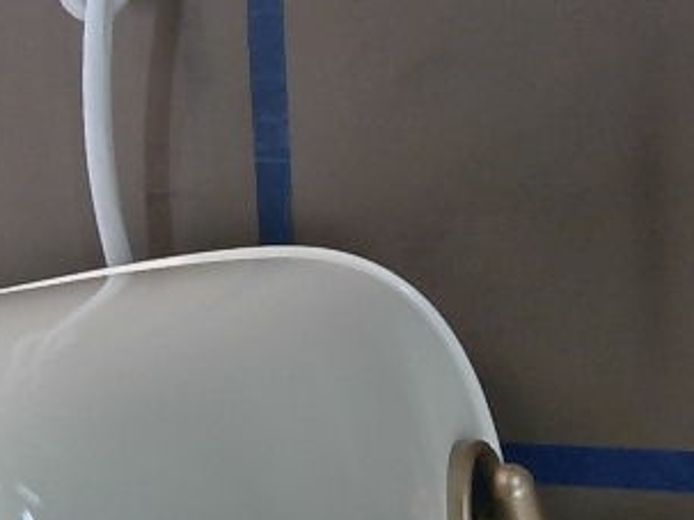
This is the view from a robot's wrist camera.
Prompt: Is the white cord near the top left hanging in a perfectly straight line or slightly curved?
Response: The white cord is slightly curved.

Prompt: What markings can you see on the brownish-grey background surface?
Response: There are blue tape-like stripes on it.

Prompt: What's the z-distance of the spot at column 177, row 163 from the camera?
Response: 28.4 cm

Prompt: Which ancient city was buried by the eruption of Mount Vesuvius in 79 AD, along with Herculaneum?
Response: Pompeii was buried by that eruption along with Herculaneum.

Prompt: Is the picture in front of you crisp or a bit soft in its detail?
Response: The picture looks a bit soft, with little fine detail.

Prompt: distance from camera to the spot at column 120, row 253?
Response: 27.8 cm

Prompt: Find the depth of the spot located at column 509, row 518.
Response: 21.2 cm

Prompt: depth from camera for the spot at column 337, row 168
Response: 26.9 cm

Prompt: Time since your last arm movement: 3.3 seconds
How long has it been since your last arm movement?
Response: It has been 3.3 seconds since my last arm movement.

